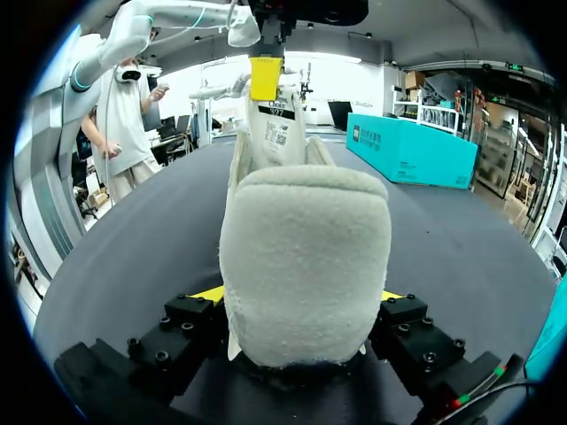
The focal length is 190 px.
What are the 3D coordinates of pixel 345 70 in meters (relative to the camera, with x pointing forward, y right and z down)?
(3.280, 1.128, -3.503)

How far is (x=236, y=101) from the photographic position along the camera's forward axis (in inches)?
135.16

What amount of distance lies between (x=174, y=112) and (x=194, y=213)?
4507 mm

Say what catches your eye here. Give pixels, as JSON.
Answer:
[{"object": "tongue", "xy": [270, 133]}]

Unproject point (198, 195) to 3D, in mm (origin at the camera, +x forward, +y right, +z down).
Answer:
(307, -183, -42)

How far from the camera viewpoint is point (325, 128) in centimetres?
135.6

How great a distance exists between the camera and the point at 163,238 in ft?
0.65

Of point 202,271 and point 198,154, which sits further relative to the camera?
point 198,154

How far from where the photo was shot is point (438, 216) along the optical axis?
25.1cm

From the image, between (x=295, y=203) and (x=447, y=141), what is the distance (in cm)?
47.5

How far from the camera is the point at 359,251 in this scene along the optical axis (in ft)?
0.18

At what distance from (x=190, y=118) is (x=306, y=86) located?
4.962 ft

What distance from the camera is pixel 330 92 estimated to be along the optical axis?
3519 millimetres

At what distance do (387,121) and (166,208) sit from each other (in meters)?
0.48

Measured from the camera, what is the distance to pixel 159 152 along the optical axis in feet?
4.62

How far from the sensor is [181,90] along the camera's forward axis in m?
2.81

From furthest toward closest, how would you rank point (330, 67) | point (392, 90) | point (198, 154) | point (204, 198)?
1. point (392, 90)
2. point (330, 67)
3. point (198, 154)
4. point (204, 198)

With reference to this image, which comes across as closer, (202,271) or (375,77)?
(202,271)
